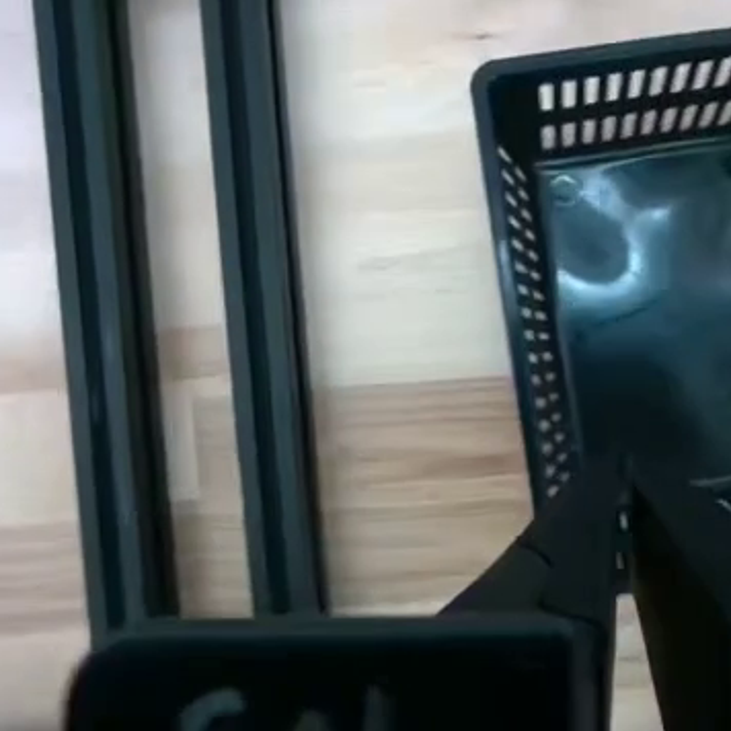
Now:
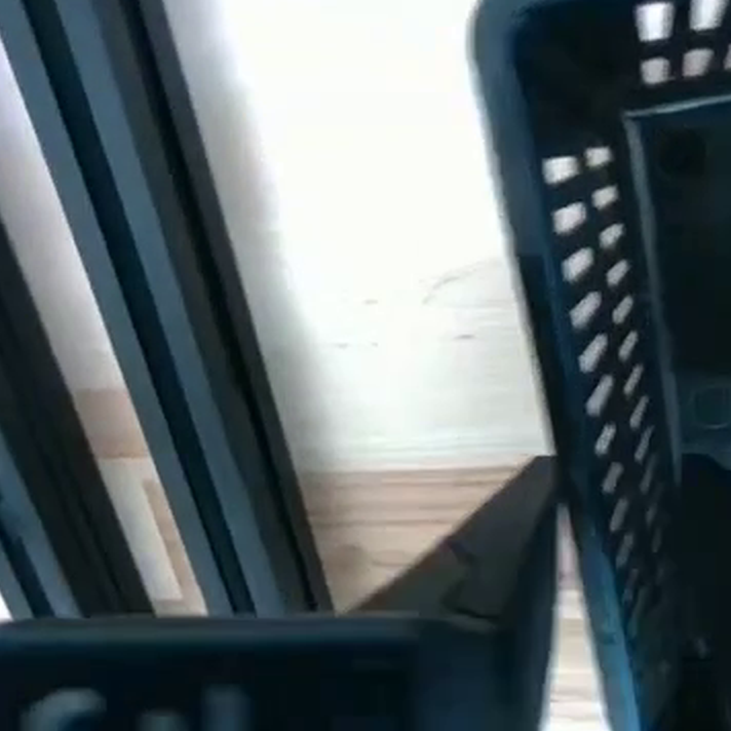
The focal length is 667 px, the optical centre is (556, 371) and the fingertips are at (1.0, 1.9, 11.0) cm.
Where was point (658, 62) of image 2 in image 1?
[549, 128]
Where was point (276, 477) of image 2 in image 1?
[303, 394]
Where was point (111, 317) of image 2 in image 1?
[229, 277]
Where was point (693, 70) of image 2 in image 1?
[567, 137]
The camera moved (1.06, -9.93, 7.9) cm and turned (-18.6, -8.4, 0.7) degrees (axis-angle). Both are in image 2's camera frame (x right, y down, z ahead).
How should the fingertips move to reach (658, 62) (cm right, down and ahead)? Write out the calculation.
Match in image 1: (549, 128)
Lens distortion: small
Without the rotation = (549, 128) rotated by (18.6, 8.4, -0.7) degrees = (652, -167)
Disparity in y = -167 - 62 = -229 px
Pixels from centre = -167 - 371 = -538 px
Depth = (focal length · move down - pixels from centre · move ahead) / disparity = (667 · (-9.93) - (-538) · 7.9) / (-229) = (-6623.31 - (-4250.2)) / (-229) = -2373.11 / (-229) = 10.4 cm
Right of the camera = (x - centre x) · depth / focal length = (658 - 556) · 10.4 / 667 = 1.6 cm
Down from the camera = (y - centre y) · depth / focal length = (62 - 371) · 10.4 / 667 = -4.8 cm
From the fingertips = (right, down, depth) - fingertips = (1.6, -4.8, 10.4) - (1.0, 1.9, 11.0) = (0.6, -6.7, -0.6) cm
Would closing now pinch that exact spot? no
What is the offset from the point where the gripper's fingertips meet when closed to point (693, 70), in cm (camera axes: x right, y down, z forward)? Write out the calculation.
Match in image 1: (567, 137)
Lens distortion: small
Without the rotation = (567, 137) rotated by (18.6, 8.4, -0.7) degrees = (674, -156)
Disparity in y = -156 - 70 = -226 px
Pixels from centre = -156 - 371 = -527 px
Depth = (focal length · move down - pixels from centre · move ahead) / disparity = (667 · (-9.93) - (-527) · 7.9) / (-226) = (-6623.31 - (-4163.3)) / (-226) = -2460.01 / (-226) = 10.9 cm
Right of the camera = (x - centre x) · depth / focal length = (693 - 556) · 10.9 / 667 = 2.2 cm
Down from the camera = (y - centre y) · depth / focal length = (70 - 371) · 10.9 / 667 = -4.9 cm
From the fingertips = (right, down, depth) - fingertips = (2.2, -4.9, 10.9) - (1.0, 1.9, 11.0) = (1.2, -6.8, -0.1) cm
Would closing now pinch that exact spot? no
